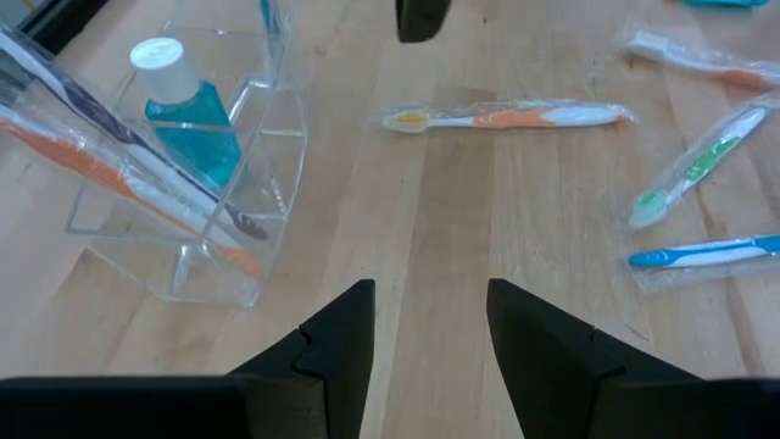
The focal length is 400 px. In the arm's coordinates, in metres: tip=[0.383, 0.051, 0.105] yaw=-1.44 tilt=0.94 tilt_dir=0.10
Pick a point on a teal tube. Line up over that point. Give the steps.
Teal tube: pixel (189, 116)
Going straight down, the gripper lands at: (404, 379)
Offset right in the image ≈ -0.110 m
Offset up in the image ≈ 0.106 m
Image right, in the arm's axes = (cos(yaw), sin(yaw)) = (cos(-1.44), sin(-1.44)) = (0.130, -0.991)
Image up, in the arm's axes = (-sin(yaw), cos(yaw)) = (0.991, 0.130)
Move = offset right × image right + offset up × image up = -0.110 × (0.130, -0.991) + 0.106 × (0.991, 0.130) = (0.091, 0.123) m
Goal = tip + move = (0.383, 0.051) + (0.091, 0.123) = (0.474, 0.174) m
Length of the move = √(0.091² + 0.123²) = 0.153 m
Already lined up (within 0.02 m)? 0.153 ≥ 0.02, so no
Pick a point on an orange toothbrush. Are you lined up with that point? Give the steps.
Orange toothbrush: pixel (500, 117)
Going straight down, the gripper lands at: (404, 379)
Offset right in the image ≈ 0.071 m
Offset up in the image ≈ 0.178 m
Image right, in the arm's axes = (cos(yaw), sin(yaw)) = (cos(-1.44), sin(-1.44)) = (0.130, -0.991)
Image up, in the arm's axes = (-sin(yaw), cos(yaw)) = (0.991, 0.130)
Move = offset right × image right + offset up × image up = 0.071 × (0.130, -0.991) + 0.178 × (0.991, 0.130) = (0.186, -0.047) m
Goal = tip + move = (0.383, 0.051) + (0.186, -0.047) = (0.569, 0.004) m
Length of the move = √(0.186² + (-0.047)²) = 0.192 m
Lined up (within 0.02 m)? 0.192 ≥ 0.02, so no
